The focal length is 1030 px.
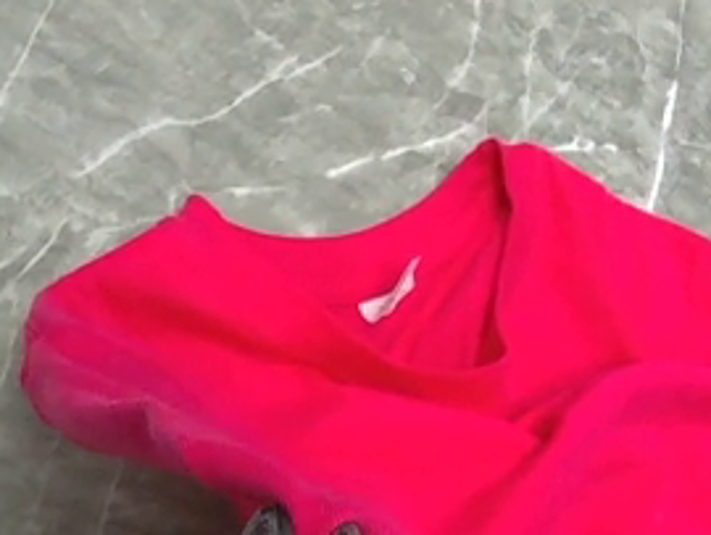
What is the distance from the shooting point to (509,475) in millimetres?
406

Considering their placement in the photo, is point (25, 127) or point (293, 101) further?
point (293, 101)

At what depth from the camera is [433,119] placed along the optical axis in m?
0.462

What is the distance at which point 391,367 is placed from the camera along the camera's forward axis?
1.284 ft

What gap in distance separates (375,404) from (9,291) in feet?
0.447

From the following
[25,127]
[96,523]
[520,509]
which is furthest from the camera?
[520,509]

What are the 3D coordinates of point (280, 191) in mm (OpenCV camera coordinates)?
(-29, -29, 413)

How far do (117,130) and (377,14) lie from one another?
13.6 centimetres

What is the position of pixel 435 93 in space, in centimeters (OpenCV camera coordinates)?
(3.5, -7.5, 46.7)

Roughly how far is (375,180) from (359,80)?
4.3 centimetres

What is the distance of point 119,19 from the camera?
39.6 cm

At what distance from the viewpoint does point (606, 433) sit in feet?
1.442

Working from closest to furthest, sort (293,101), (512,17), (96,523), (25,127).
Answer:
1. (96,523)
2. (25,127)
3. (293,101)
4. (512,17)

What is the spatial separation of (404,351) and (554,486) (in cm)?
8.3

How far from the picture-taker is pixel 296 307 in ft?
1.249

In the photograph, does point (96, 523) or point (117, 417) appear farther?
point (96, 523)

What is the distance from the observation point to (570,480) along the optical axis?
42.3 cm

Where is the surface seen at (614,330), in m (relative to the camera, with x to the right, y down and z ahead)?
(0.115, 0.029, 0.459)

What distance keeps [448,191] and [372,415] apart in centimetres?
11.5

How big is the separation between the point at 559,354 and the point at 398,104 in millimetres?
127

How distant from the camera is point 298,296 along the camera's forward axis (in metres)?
0.383

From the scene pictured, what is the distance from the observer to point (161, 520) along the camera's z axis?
0.353 meters
